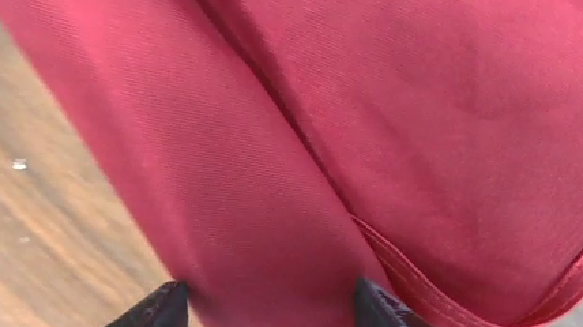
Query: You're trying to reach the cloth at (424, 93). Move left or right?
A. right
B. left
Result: A. right
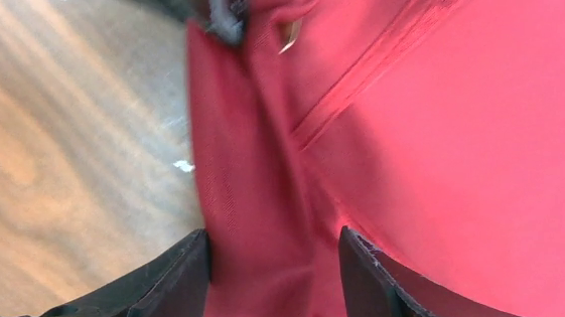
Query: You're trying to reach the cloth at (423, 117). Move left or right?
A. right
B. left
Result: A. right
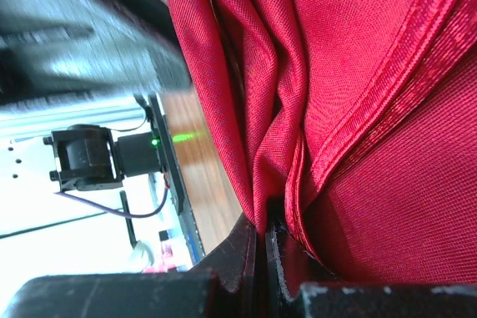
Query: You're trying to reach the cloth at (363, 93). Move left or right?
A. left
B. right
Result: B. right
